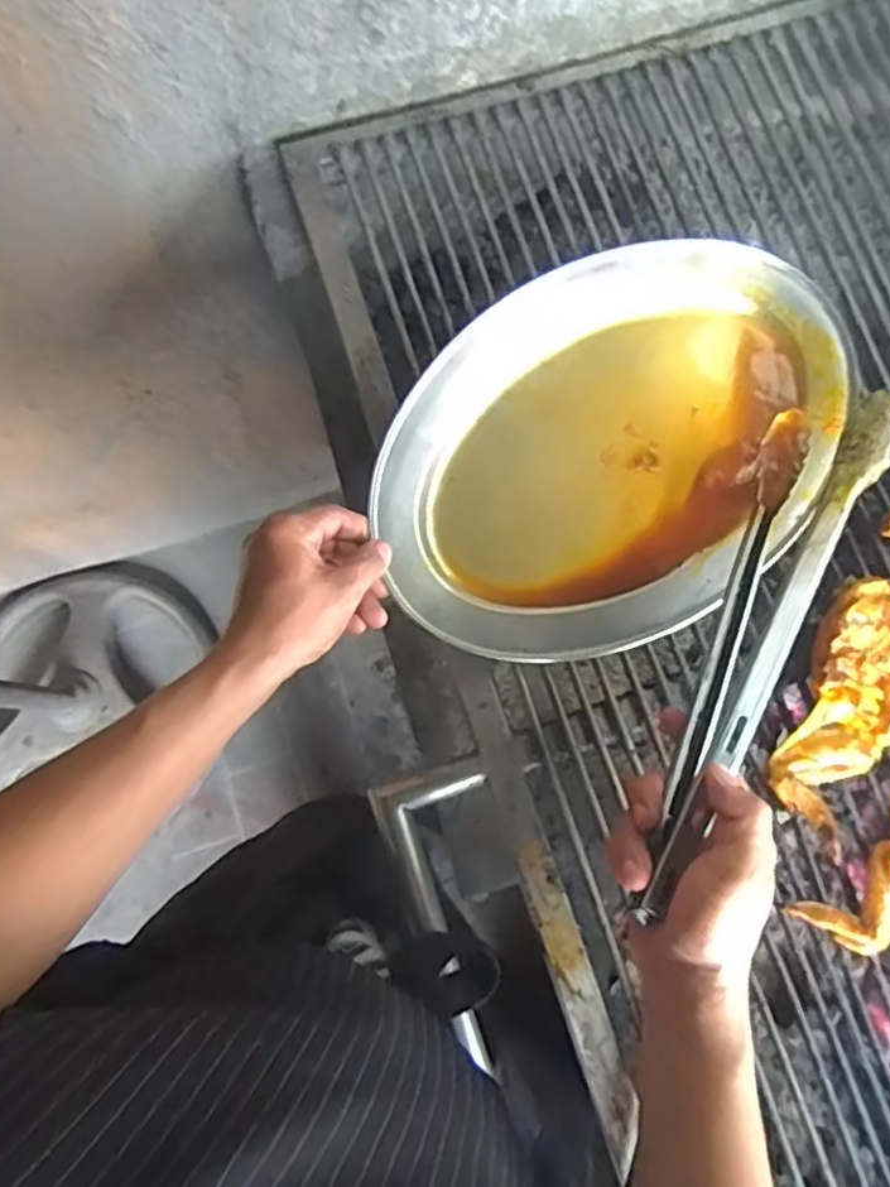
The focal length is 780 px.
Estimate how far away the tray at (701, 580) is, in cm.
56.1
